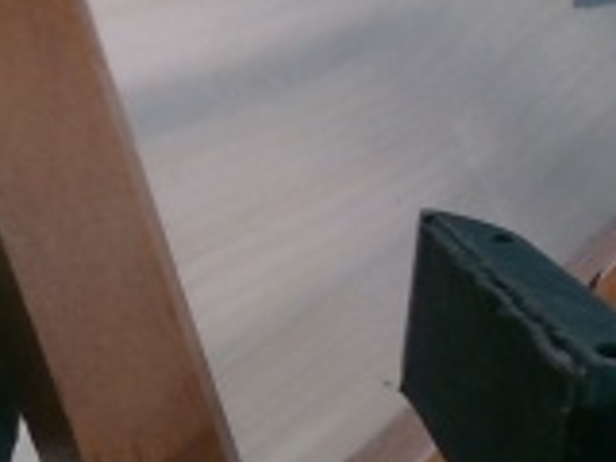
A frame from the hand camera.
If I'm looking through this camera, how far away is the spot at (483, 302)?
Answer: around 3.3 in
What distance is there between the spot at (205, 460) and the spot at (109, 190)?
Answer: around 1.2 in
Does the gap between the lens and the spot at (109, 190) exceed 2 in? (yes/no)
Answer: yes
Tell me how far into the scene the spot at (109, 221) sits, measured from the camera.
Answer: around 3.0 in
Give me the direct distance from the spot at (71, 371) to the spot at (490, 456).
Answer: around 1.5 in
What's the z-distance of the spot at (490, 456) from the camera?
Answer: around 3.2 in
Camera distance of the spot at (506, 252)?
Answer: around 3.5 in
